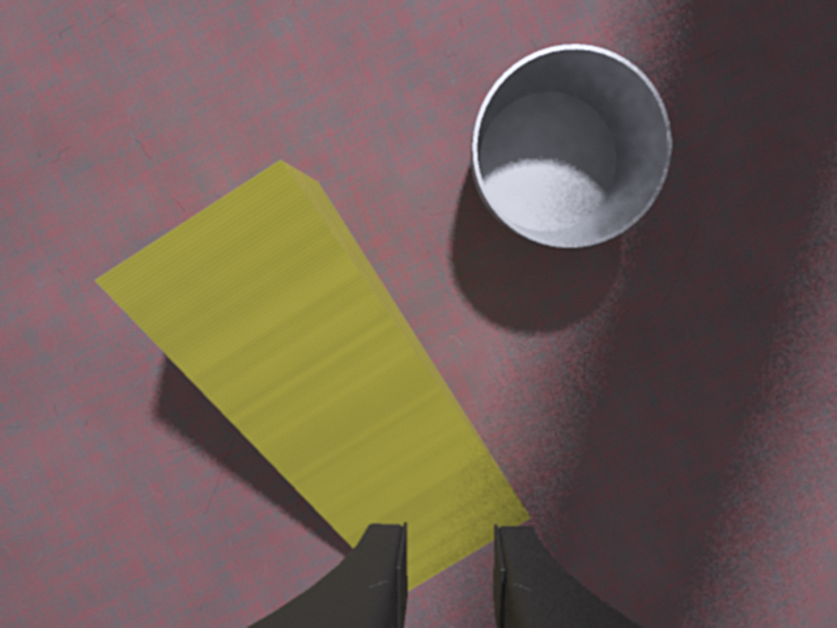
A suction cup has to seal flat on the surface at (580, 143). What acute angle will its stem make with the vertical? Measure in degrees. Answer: 0
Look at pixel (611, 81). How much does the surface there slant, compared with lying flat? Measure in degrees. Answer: 85
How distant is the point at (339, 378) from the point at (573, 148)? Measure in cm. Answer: 11.0
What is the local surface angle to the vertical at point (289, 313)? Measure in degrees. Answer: 65
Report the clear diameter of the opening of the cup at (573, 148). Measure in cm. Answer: 5.4
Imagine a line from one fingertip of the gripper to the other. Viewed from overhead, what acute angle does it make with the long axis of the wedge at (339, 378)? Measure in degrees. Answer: 58
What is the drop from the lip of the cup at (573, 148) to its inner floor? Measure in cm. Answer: 3.7
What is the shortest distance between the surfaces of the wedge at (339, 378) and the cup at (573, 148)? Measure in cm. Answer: 4.1
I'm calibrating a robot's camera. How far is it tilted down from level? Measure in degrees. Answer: 84
